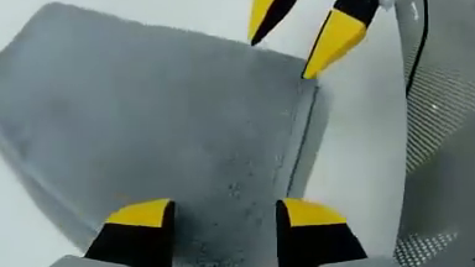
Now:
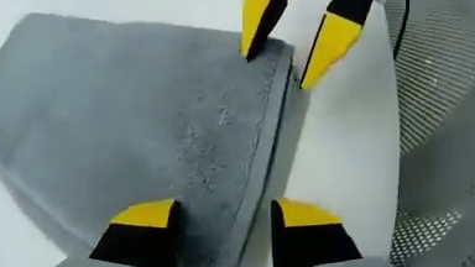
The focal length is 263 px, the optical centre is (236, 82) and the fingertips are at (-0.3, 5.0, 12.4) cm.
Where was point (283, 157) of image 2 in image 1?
[303, 169]
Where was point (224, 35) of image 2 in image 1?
[245, 47]
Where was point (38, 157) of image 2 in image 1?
[53, 148]
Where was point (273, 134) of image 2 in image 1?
[297, 146]
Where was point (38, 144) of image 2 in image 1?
[53, 134]
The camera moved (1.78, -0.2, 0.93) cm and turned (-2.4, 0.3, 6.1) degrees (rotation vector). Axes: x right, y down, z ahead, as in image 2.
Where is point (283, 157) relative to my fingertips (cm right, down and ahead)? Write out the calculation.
In image 1: (303, 169)
Lens distortion: too large to triangulate
Depth by eye ≈ 15.2 cm
Right of the camera ≈ 2.8 cm
Down from the camera ≈ 4.5 cm
Offset = (right, down, depth) − fingertips = (2.8, 4.5, 15.2) − (-0.3, 5.0, 12.4) = (3.1, -0.5, 2.8) cm
Between the fingers? no
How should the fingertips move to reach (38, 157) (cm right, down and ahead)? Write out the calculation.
In image 1: (53, 148)
Lens distortion: too large to triangulate
Depth by eye ≈ 14.0 cm
Right of the camera ≈ -13.9 cm
Down from the camera ≈ 5.3 cm
Offset = (right, down, depth) − fingertips = (-13.9, 5.3, 14.0) − (-0.3, 5.0, 12.4) = (-13.6, 0.3, 1.6) cm
Between the fingers? no
